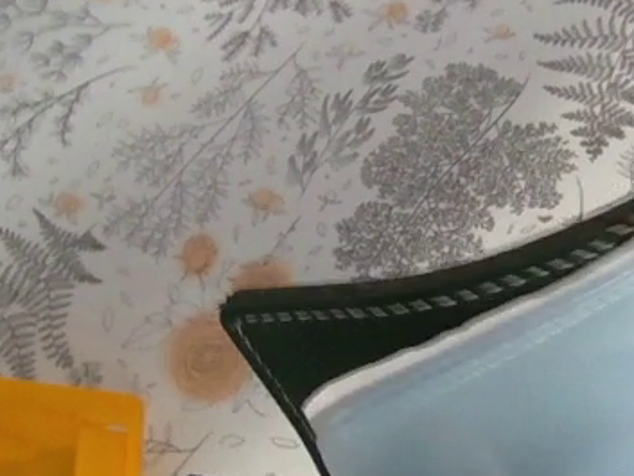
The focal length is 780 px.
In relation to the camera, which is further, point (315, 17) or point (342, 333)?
point (315, 17)

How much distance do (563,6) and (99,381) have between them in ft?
1.098

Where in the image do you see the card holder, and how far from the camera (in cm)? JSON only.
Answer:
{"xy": [509, 421], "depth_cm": 9.9}

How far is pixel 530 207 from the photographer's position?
1.322 feet

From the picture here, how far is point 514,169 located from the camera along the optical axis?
41.3 cm

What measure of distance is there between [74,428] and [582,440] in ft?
0.956

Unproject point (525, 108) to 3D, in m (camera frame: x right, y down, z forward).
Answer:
(0.118, -0.073, 0.428)

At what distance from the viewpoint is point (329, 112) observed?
0.445 metres

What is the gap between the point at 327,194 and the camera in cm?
42.3

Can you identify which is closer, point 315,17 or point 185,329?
point 185,329

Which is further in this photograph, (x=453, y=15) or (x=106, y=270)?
(x=453, y=15)

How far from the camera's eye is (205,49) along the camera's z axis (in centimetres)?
47.5

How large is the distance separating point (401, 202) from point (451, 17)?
0.422 feet

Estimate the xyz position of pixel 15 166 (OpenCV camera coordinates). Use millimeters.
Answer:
(-165, -40, 458)

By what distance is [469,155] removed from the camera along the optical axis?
1.382 feet

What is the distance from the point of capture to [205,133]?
45.0 cm

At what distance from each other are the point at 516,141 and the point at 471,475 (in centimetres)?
34.2

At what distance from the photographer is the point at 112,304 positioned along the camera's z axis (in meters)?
0.413
